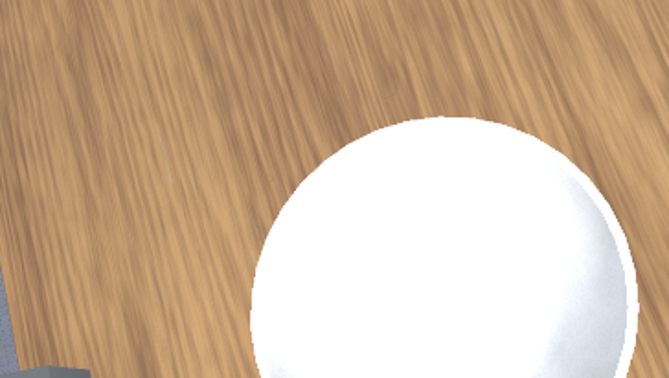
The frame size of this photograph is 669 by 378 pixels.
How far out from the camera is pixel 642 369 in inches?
11.00

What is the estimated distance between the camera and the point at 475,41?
1.095ft

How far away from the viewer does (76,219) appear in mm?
373

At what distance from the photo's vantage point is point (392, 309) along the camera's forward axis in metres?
0.310

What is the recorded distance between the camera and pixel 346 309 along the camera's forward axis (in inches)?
12.27

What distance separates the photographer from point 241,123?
358 millimetres
